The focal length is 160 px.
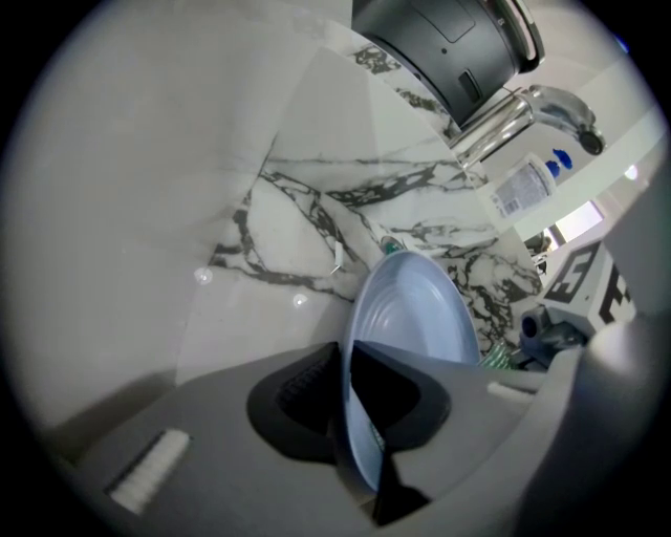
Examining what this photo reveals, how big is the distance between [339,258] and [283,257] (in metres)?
0.054

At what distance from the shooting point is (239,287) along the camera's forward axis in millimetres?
91

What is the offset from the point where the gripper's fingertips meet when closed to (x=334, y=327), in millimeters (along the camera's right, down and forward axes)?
(-11, -6, 7)

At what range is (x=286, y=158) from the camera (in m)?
0.143

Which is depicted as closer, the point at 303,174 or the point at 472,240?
the point at 303,174

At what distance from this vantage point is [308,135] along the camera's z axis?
12.3 cm

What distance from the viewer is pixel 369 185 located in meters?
0.170

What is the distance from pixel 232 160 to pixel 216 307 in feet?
0.443

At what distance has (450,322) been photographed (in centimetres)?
19.8

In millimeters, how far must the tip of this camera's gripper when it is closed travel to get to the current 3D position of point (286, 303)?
52

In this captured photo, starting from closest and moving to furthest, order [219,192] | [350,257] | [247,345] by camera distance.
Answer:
[247,345] → [219,192] → [350,257]

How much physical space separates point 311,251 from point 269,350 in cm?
8.5

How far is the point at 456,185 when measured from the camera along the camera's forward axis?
0.502 ft

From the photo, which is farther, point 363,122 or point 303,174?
point 303,174

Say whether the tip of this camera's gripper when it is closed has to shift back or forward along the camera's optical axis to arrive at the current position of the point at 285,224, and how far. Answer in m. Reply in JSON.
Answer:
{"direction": "forward", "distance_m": 0.023}

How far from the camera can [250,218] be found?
0.115 metres

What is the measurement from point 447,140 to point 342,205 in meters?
0.180

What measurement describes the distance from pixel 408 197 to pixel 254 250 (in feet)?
0.601

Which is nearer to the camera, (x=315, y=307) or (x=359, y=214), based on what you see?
(x=315, y=307)

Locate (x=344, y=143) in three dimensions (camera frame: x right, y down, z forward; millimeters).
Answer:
(6, -119, 129)

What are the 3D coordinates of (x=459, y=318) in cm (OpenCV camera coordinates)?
(18.6, 8.0, 20.0)

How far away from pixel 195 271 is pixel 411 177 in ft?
0.707

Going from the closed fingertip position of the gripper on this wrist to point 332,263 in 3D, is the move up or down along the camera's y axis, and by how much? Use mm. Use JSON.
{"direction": "up", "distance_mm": 56}

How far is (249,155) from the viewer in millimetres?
122

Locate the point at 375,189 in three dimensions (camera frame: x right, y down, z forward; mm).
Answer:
(45, -93, 174)

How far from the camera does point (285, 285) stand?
11.0 centimetres

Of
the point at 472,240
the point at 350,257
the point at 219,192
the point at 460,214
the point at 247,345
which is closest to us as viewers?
the point at 247,345
